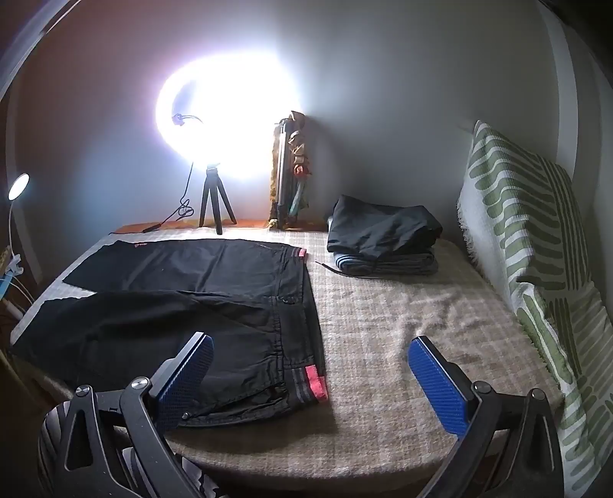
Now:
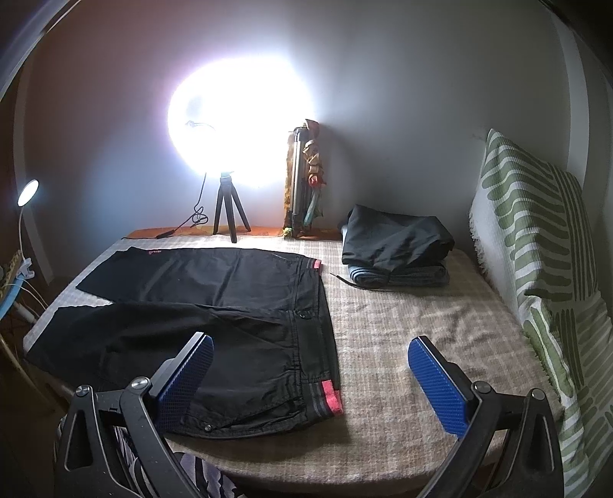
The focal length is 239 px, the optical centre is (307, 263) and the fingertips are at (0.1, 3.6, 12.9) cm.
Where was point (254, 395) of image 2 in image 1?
[233, 381]
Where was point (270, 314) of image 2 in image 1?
[252, 299]
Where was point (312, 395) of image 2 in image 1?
[295, 381]
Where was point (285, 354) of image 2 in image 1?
[267, 339]
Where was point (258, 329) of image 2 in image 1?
[238, 314]
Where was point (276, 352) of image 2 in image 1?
[257, 337]
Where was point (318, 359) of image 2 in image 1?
[301, 344]
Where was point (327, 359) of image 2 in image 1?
[310, 344]
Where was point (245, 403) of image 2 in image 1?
[222, 390]
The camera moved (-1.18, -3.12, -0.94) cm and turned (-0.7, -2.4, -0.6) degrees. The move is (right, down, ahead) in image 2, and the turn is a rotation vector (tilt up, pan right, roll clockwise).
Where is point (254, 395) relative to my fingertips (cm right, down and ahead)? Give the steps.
In image 1: (233, 381)
Lens distortion: too large to triangulate
Depth ≈ 26.9 cm
Right of the camera ≈ -6.8 cm
Down from the camera ≈ 17.1 cm
Offset = (right, down, depth) - fingertips = (-6.8, 17.1, 26.9) - (0.1, 3.6, 12.9) = (-6.9, 13.5, 14.0) cm
Between the fingers? no
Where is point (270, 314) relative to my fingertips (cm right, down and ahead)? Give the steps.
In image 1: (252, 299)
Lens distortion: small
Corrected for the turn = (252, 299) rotated by (0.7, 2.4, 0.6) degrees = (262, 295)
Disparity in y = 295 - 314 = -19 px
Pixels from centre = 295 - 263 = 32 px
Depth = (focal length · move down - pixels from centre · move ahead) / disparity = (239 · (-3.12) - 32 · (-0.94)) / (-19) = (-745.68 - (-30.08)) / (-19) = -715.6 / (-19) = 37.7 cm
Right of the camera ≈ -6.0 cm
Down from the camera ≈ 8.4 cm
Offset = (right, down, depth) - fingertips = (-6.0, 8.4, 37.7) - (0.1, 3.6, 12.9) = (-6.1, 4.8, 24.8) cm
Between the fingers? no
